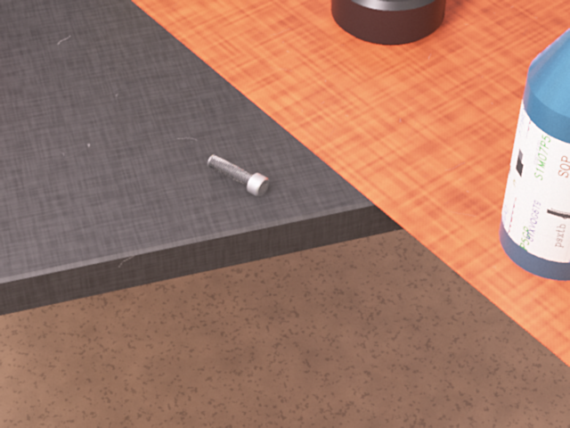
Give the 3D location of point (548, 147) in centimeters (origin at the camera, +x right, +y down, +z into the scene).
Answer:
(13.1, -3.3, 61.9)

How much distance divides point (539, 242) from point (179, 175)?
215mm

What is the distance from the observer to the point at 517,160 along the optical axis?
0.648m

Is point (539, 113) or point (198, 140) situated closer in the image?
point (539, 113)

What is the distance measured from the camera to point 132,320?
65.37 inches

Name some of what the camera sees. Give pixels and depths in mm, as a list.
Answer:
- bolt (240, 176): 722 mm

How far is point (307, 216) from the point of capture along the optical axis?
71.2 centimetres

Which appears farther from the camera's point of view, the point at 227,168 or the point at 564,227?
the point at 227,168

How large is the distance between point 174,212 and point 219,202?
0.027 meters

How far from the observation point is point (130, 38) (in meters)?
0.830

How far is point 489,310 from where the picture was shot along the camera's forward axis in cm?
167.7

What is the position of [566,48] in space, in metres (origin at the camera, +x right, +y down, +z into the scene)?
(0.136, -0.080, 0.600)

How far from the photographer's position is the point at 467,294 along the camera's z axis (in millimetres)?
1697

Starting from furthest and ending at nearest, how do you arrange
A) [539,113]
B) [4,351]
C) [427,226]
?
[4,351] → [427,226] → [539,113]

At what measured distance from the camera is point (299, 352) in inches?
63.90

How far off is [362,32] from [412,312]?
2.949 ft

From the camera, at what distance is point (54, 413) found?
1551mm

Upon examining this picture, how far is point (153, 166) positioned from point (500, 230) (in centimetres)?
20.8
